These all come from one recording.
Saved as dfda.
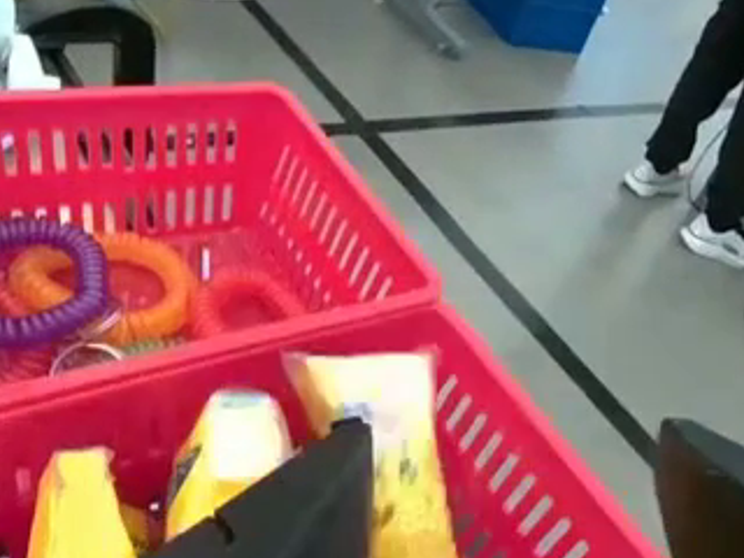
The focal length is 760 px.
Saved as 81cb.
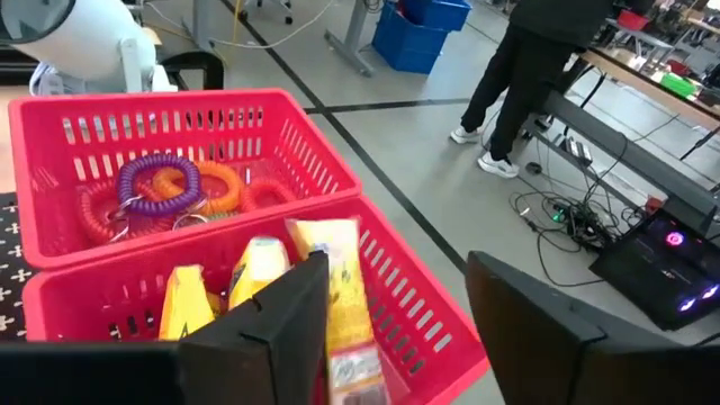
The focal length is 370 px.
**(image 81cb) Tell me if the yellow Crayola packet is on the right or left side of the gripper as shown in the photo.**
left

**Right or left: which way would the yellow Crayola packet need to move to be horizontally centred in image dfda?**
right

